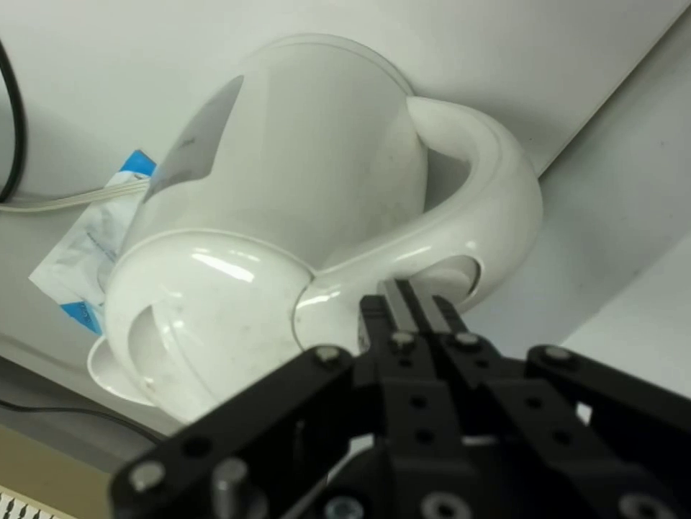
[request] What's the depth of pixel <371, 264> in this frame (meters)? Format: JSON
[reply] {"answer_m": 0.181}
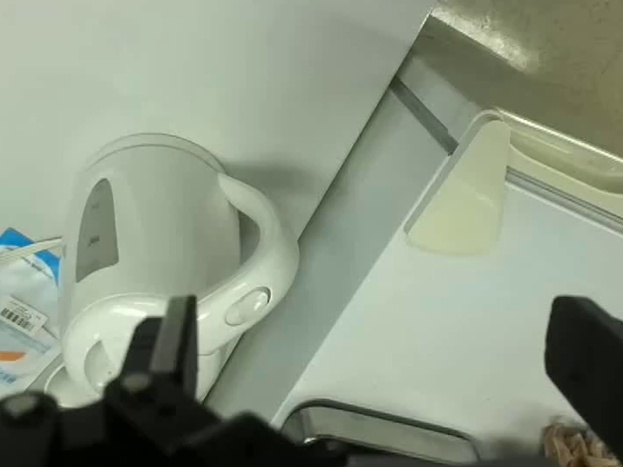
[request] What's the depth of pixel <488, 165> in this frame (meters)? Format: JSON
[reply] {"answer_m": 0.471}
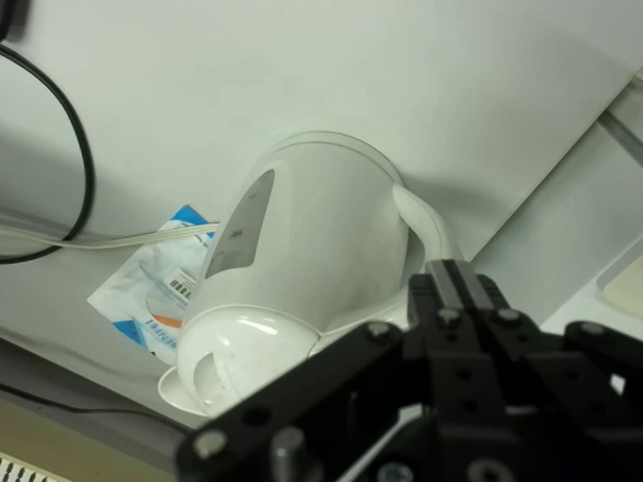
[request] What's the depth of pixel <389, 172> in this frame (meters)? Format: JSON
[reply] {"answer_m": 0.432}
